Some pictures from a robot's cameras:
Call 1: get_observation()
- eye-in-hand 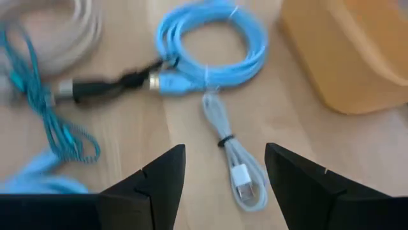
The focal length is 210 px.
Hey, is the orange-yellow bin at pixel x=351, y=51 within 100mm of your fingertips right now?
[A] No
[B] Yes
[A]

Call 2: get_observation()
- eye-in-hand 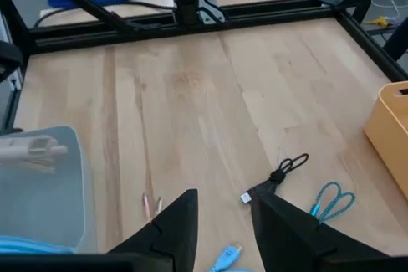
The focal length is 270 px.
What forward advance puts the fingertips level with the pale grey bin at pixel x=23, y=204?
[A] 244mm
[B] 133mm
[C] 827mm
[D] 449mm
[A]

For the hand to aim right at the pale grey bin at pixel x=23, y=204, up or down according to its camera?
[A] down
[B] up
[A]

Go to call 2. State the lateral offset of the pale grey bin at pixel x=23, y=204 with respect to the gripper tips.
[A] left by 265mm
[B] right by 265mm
[A]

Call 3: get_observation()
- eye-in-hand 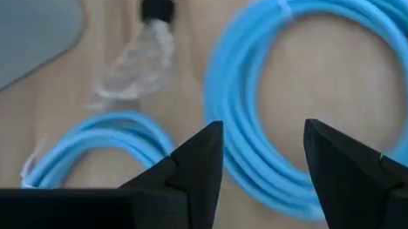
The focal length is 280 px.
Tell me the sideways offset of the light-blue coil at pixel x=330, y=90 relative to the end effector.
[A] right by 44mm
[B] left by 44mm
[A]

